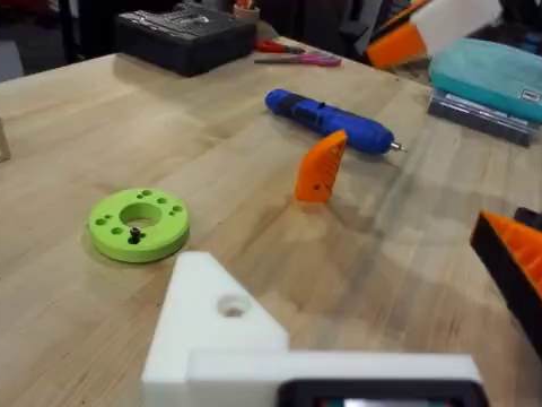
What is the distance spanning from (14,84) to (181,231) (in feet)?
1.321

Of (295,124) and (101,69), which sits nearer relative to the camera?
(295,124)

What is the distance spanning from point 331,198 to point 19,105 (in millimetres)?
424

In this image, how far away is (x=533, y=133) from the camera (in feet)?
2.318

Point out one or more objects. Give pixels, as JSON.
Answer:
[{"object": "holder", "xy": [225, 322]}]

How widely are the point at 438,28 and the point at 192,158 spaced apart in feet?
1.038

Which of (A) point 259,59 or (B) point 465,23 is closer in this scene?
(B) point 465,23

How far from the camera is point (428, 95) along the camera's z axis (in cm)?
84.9

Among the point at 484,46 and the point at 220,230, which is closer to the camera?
the point at 220,230

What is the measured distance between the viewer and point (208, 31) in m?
0.740

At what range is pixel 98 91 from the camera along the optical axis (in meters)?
0.623

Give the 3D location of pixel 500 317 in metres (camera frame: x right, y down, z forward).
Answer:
(0.220, 0.108, 0.383)

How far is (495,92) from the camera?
0.727 m

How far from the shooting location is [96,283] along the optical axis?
34.5 cm

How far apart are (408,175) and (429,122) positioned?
0.218 metres

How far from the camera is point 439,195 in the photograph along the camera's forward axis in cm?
54.2

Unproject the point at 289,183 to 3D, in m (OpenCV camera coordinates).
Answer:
(0.023, -0.024, 0.508)

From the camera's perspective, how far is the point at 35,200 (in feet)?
1.356
